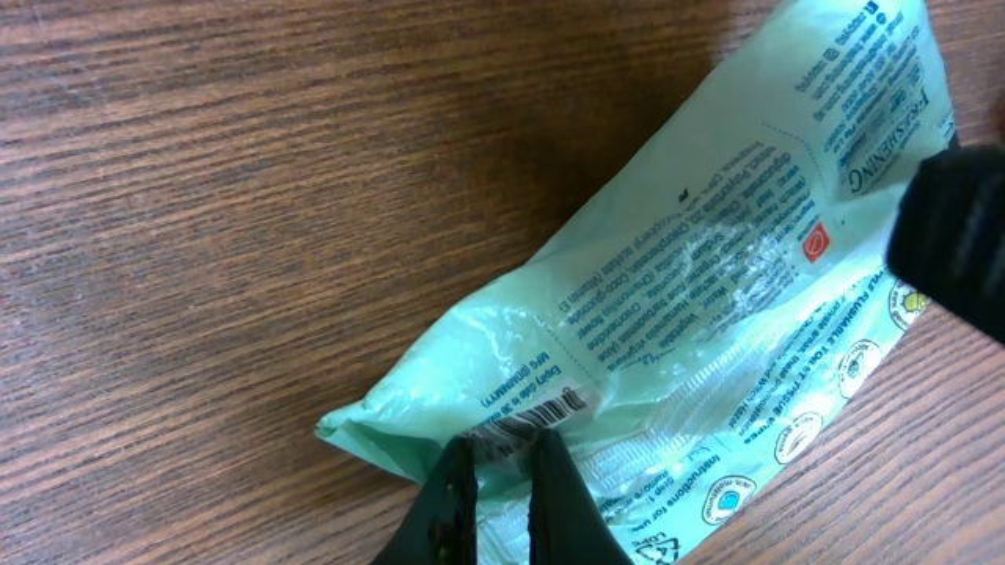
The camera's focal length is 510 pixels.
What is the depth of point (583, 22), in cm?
9.6
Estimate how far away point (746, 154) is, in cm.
7.5
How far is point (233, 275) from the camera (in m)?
0.08
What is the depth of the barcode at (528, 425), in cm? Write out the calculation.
Physical size: about 1.8 cm
Opposite edges: (484, 444), (584, 402)
Size in pixels = sqrt((584 - 484)^2 + (444 - 402)^2) = 108 px
Distance = focal length * physical size / size in pixels = 510 * 1.8 / 108 = 8.5 cm
